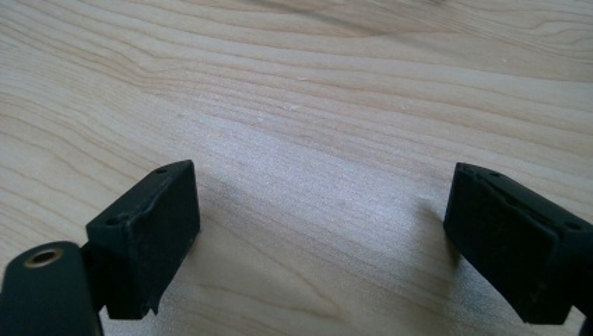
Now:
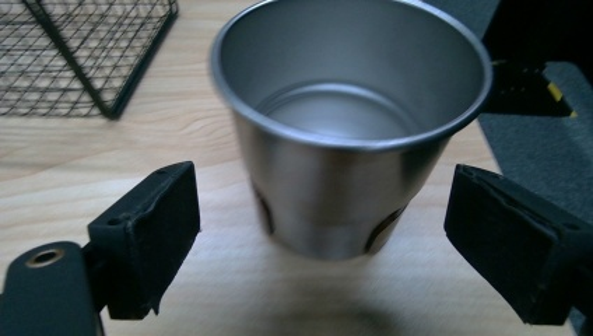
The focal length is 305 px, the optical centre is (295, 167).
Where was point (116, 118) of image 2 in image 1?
out of view
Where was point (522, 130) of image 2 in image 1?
out of view
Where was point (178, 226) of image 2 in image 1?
on the gripper
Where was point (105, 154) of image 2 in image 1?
[442, 35]
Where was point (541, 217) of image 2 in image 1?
on the gripper
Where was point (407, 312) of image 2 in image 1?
out of view
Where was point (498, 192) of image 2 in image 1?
on the gripper
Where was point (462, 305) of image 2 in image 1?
out of view
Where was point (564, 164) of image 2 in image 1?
out of view
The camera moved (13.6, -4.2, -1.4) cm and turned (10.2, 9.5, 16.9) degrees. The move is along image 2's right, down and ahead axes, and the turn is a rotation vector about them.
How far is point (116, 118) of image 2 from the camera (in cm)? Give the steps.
Match in image 1: out of view, so can't triangulate
Depth ~ 19.1 cm
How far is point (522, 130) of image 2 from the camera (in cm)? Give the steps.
Match in image 1: out of view, so can't triangulate
Depth ~ 104.7 cm
